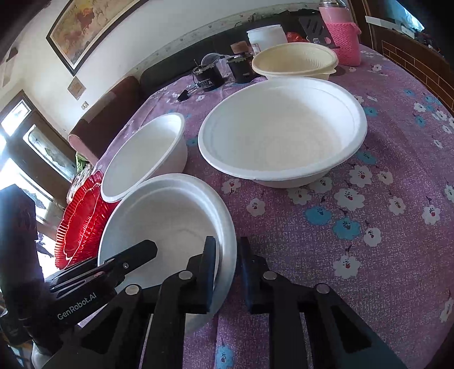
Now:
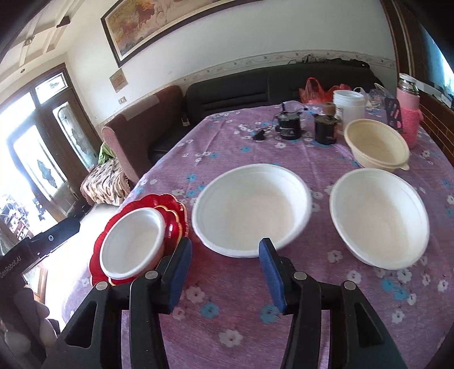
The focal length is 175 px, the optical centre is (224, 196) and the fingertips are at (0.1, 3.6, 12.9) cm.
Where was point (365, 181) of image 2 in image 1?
[263, 96]
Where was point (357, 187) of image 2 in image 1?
[251, 104]
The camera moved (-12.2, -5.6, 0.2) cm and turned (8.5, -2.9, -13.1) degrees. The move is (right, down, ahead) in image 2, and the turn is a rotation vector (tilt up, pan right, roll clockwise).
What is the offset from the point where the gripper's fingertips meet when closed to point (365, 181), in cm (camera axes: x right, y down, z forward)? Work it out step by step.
Match in image 1: (263, 96)
Lens distortion: too large to triangulate
Depth by eye: about 18.6 cm
Right of the camera: about 20.0 cm
Down from the camera: about -2.0 cm
Offset = (right, down, depth) - fingertips = (20.0, -2.0, 18.6) - (0.1, 3.6, 12.9) = (19.9, -5.6, 5.7) cm
Between the fingers? no
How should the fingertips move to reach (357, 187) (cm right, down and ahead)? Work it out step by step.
Match in image 1: (251, 104)
Lens distortion: too large to triangulate
Depth by eye: about 18.8 cm
Right of the camera: about 18.3 cm
Down from the camera: about -1.2 cm
Offset = (right, down, depth) - fingertips = (18.3, -1.2, 18.8) - (0.1, 3.6, 12.9) = (18.2, -4.8, 5.9) cm
Between the fingers? no
